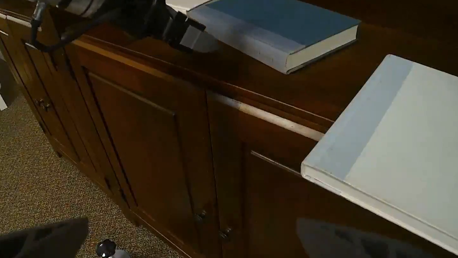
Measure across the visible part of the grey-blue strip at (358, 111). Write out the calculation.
Physical size ≈ 3.6 cm
Edge pixels: (348, 105), (378, 123)
Size in pixels = √((378 − 348)² + (123 − 105)²) = 35 px
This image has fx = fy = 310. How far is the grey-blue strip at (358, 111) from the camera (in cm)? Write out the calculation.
Depth = focal length × physical size ÷ size in pixels = 310 × 3.6 ÷ 35 = 31.9 cm
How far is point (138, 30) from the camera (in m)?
0.364
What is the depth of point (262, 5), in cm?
52.4
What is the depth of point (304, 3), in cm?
51.2
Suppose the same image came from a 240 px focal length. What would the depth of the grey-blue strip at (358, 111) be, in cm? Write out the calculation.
Depth = focal length × physical size ÷ size in pixels = 240 × 3.6 ÷ 35 = 24.7 cm
